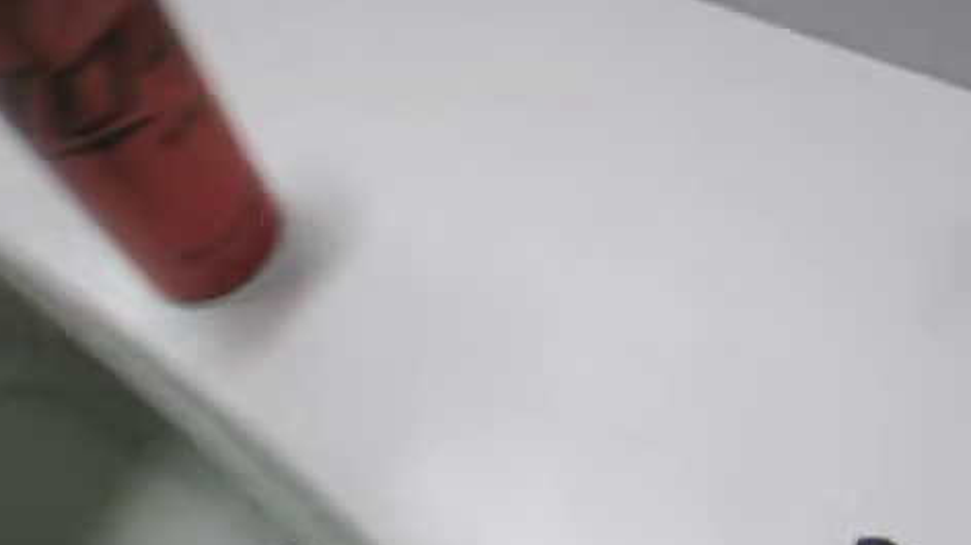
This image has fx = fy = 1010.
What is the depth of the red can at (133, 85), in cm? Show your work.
True size ≈ 4.6 cm
Edge pixels: (45, 161), (183, 44)
Size in the image = √((183 − 45)² + (161 − 44)²) = 181 px
Distance = focal length × true size ÷ size in the image = 1010 × 4.6 ÷ 181 = 25.7 cm
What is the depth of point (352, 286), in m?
0.355
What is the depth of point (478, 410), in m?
0.328
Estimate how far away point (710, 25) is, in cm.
38.1
